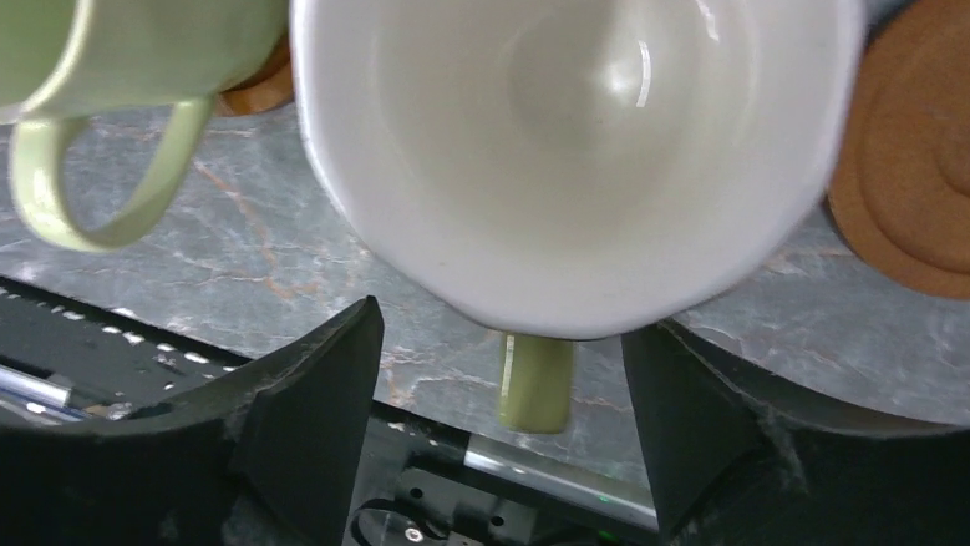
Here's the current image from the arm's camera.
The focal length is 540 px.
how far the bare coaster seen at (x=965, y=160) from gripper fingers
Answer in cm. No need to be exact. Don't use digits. Sixteen centimetres
